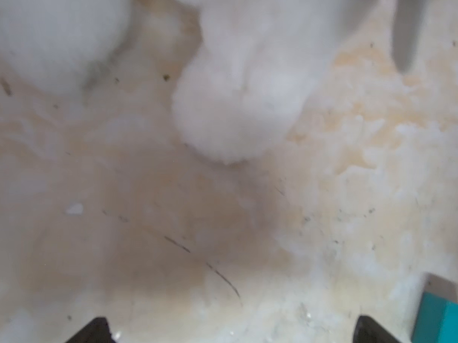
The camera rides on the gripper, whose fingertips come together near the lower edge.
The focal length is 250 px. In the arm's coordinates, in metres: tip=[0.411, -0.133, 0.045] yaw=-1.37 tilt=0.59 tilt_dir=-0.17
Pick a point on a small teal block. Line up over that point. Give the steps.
Small teal block: pixel (448, 326)
Spot straight below the gripper: (214, 300)
Gap right in the image ≈ 0.128 m
Gap up in the image ≈ -0.019 m
Image right, in the arm's axes = (cos(yaw), sin(yaw)) = (cos(-1.37), sin(-1.37)) = (0.199, -0.980)
Image up, in the arm's axes = (-sin(yaw), cos(yaw)) = (0.980, 0.199)
Move = gap right × image right + gap up × image up = 0.128 × (0.199, -0.980) + (-0.019) × (0.980, 0.199) = (0.007, -0.129) m
Target = tip + move = (0.411, -0.133) + (0.007, -0.129) = (0.418, -0.262) m
Distance to move = √(0.007² + (-0.129)²) = 0.129 m
Lined up before the move (within 0.02 m)? 0.129 ≥ 0.02, so no
